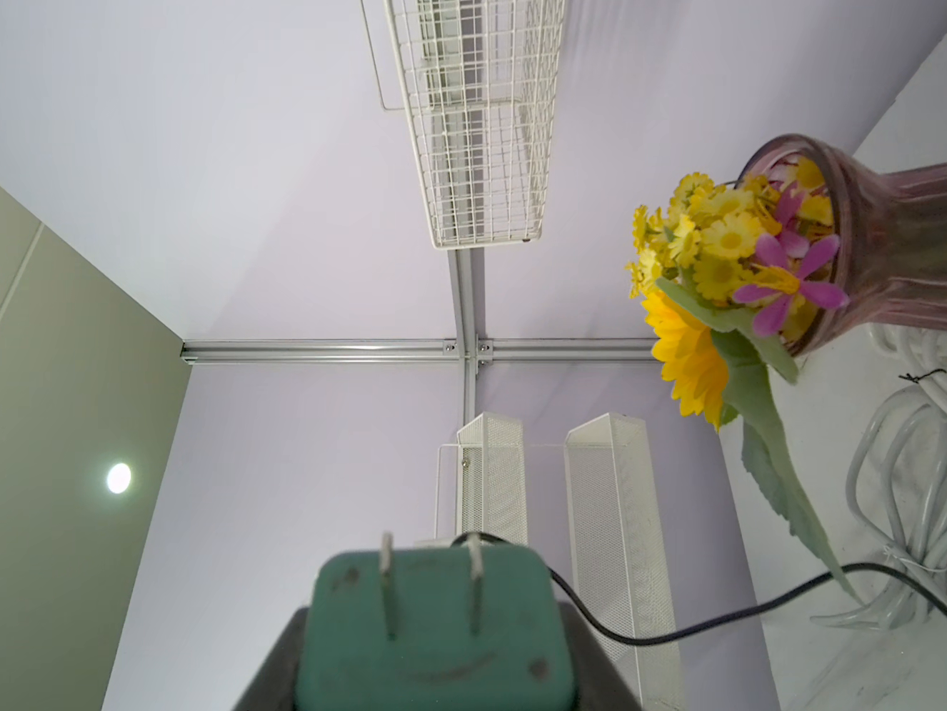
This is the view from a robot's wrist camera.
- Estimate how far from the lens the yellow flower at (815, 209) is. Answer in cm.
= 19.1
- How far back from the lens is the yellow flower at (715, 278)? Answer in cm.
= 20.4
